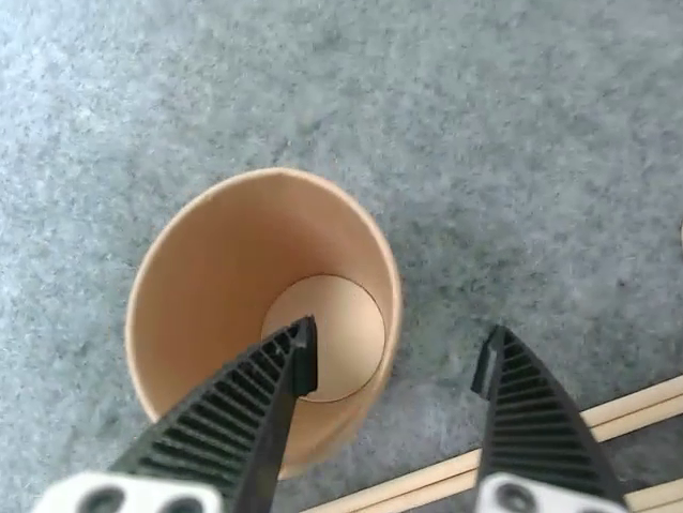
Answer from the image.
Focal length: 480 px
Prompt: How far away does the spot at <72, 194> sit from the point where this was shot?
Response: 253 mm

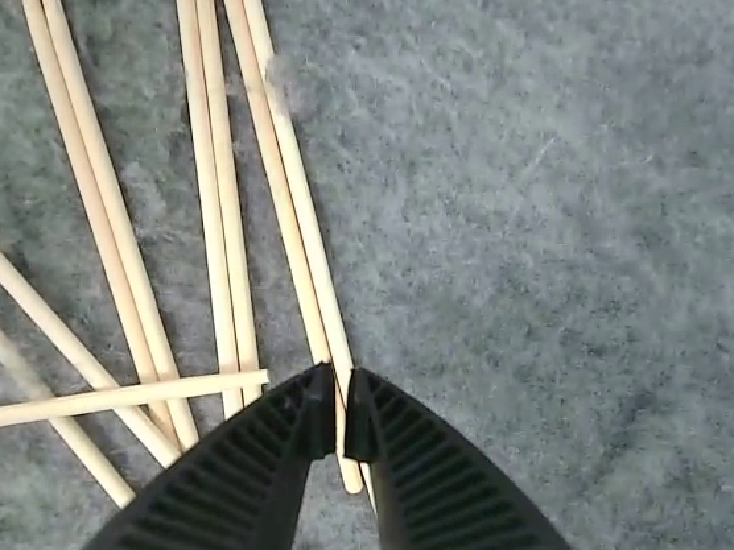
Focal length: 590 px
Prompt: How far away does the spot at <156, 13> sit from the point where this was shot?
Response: 189 mm

